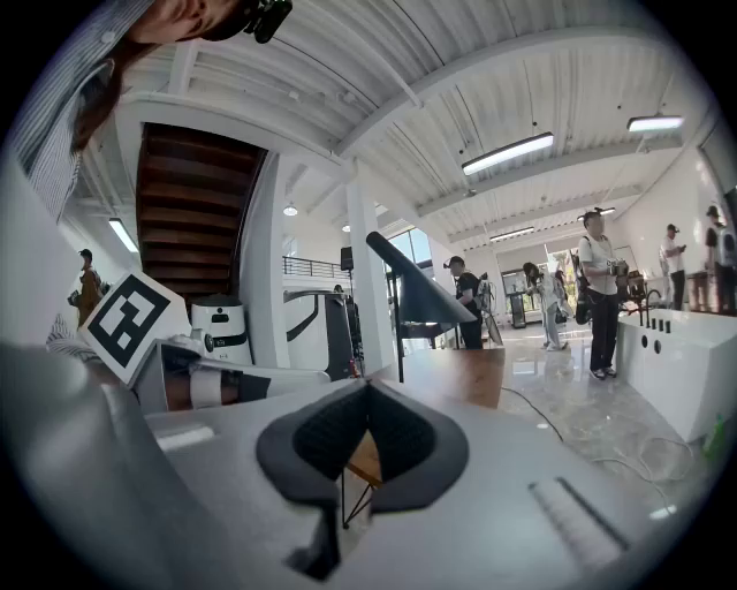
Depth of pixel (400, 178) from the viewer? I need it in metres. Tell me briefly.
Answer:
From the lens, pixel (400, 178) is about 2.229 metres away.
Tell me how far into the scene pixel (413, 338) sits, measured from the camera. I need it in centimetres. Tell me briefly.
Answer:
Measured from the camera, pixel (413, 338) is 195.7 centimetres away.
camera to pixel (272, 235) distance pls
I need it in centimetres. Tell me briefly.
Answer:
From where the picture was taken, pixel (272, 235) is about 121.7 centimetres away.
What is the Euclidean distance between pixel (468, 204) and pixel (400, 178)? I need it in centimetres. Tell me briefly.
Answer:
The straight-line distance between pixel (468, 204) and pixel (400, 178) is 168.4 centimetres.
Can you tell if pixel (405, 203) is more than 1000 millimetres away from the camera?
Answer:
yes
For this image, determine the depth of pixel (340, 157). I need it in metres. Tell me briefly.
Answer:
Pixel (340, 157) lies at roughly 1.582 metres from the camera.
